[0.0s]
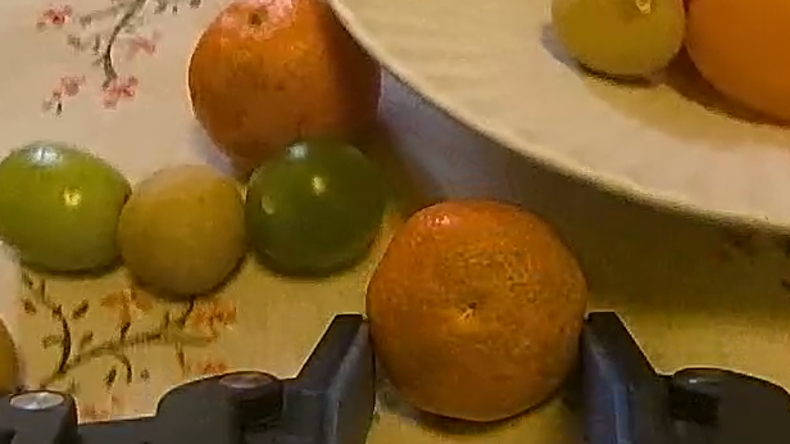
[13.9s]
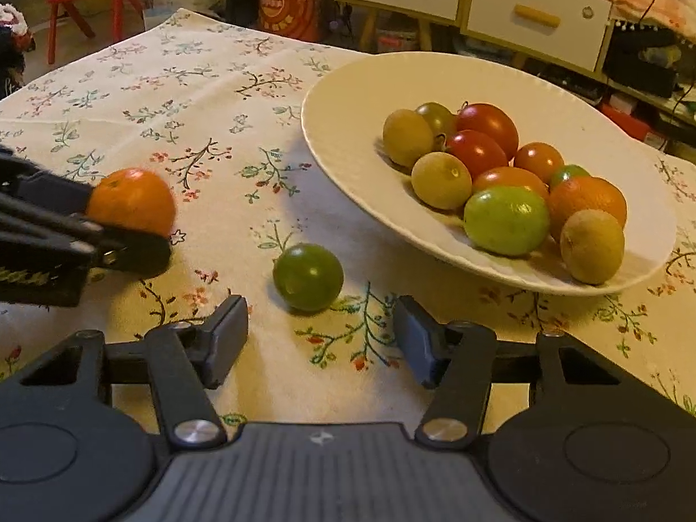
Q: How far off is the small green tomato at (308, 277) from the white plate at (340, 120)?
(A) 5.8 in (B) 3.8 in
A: (B)
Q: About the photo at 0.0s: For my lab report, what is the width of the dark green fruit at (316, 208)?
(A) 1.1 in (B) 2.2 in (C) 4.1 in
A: (A)
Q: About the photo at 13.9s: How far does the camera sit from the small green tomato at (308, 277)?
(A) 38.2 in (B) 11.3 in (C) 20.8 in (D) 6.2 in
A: (D)
